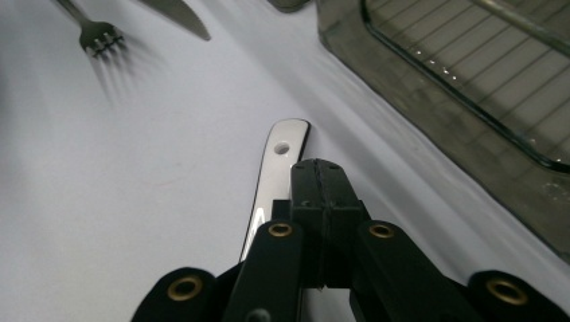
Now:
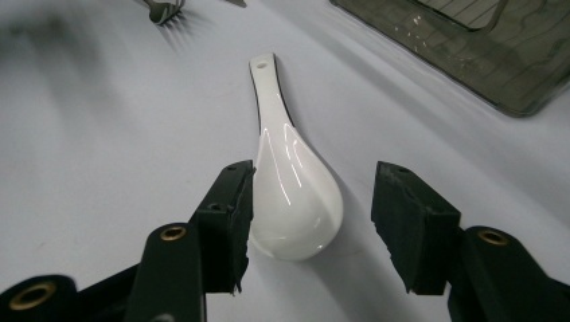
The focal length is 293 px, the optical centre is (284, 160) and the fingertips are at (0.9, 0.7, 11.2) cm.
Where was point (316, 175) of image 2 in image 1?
out of view
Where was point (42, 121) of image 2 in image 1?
out of view
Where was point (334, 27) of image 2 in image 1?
[327, 87]
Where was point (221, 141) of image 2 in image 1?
[159, 261]
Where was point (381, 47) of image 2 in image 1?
[390, 127]
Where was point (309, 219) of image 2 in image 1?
out of view
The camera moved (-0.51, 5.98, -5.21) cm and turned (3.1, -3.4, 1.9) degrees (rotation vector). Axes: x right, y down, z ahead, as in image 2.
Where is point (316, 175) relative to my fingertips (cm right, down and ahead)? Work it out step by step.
Same point in image 1: out of view, so can't triangulate
Depth ~ 12.4 cm
Right of the camera = (x - centre x) * depth / focal length = (316 - 284) * 12.4 / 293 = 1.4 cm
Down from the camera = (y - centre y) * depth / focal length = (175 - 160) * 12.4 / 293 = 0.6 cm
Offset = (right, down, depth) - fingertips = (1.4, 0.6, 12.4) - (0.9, 0.7, 11.2) = (0.5, -0.1, 1.2) cm
Would the fingertips close on that exact spot? maybe
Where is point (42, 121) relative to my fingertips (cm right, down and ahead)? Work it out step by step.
Same point in image 1: out of view, so can't triangulate
Depth ~ 21.0 cm
Right of the camera ~ -17.6 cm
Down from the camera ~ -2.9 cm
Offset = (right, down, depth) - fingertips = (-17.6, -2.9, 21.0) - (0.9, 0.7, 11.2) = (-18.5, -3.6, 9.8) cm
Would the fingertips close on that exact spot? no
